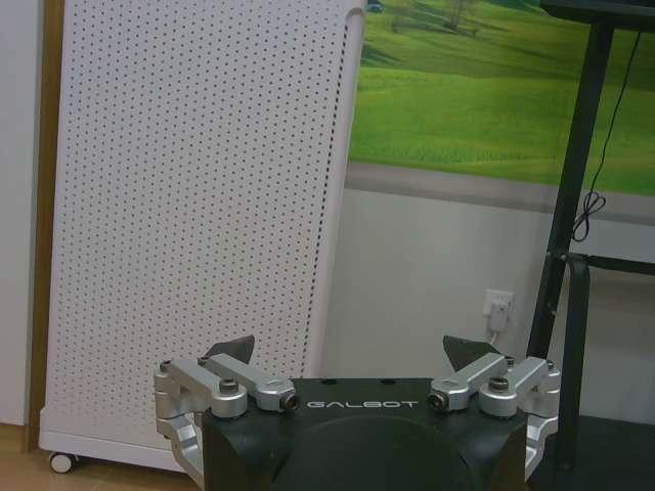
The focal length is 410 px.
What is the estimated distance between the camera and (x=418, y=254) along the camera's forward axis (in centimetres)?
126.7

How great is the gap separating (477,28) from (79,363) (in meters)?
1.346

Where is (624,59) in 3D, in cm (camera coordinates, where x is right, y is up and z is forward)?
(85.3, 55.9, 115.4)

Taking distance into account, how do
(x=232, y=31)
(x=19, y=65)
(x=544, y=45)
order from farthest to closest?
(x=544, y=45) → (x=19, y=65) → (x=232, y=31)

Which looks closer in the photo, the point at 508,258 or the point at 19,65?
the point at 19,65

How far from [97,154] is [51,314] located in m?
0.338

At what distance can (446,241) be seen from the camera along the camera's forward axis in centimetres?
125.5

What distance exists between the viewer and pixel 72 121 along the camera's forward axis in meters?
0.758

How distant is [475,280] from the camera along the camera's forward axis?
1263 mm

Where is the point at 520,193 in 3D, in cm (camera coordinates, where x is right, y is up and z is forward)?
(58.1, 17.9, 122.1)

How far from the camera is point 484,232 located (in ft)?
4.079

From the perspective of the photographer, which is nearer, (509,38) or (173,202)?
(173,202)

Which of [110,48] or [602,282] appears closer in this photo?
[110,48]

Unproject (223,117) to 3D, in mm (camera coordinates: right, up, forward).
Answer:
(-194, 249, 737)

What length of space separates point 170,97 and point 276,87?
0.200m

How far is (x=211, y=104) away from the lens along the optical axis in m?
0.736

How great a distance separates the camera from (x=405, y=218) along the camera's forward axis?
125.6cm

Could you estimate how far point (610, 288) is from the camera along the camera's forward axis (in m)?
1.234

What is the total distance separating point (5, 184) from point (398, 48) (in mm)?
1058

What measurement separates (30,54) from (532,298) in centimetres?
141.0

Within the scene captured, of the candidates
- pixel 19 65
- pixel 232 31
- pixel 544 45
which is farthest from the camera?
pixel 544 45

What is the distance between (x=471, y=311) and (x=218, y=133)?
93.7 centimetres

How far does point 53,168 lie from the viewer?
0.827 m
